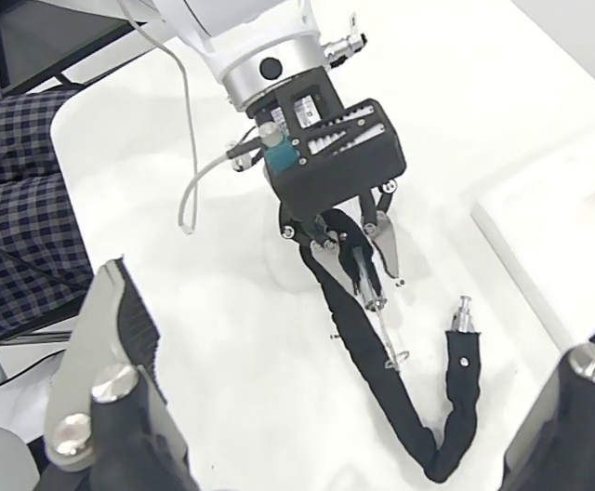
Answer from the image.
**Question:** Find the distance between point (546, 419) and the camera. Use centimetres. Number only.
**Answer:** 7.3

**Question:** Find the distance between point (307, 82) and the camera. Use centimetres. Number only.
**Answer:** 28.9

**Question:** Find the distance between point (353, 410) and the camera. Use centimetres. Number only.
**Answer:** 41.7

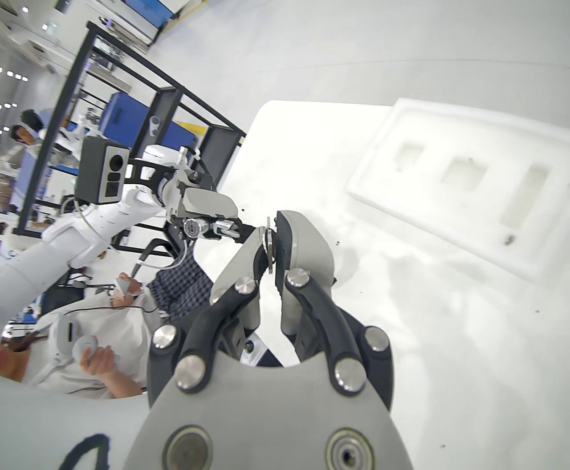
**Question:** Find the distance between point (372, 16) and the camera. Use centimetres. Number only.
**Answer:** 123.4

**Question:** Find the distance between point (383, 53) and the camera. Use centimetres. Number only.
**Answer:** 114.3

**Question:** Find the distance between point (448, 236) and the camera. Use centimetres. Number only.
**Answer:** 31.0

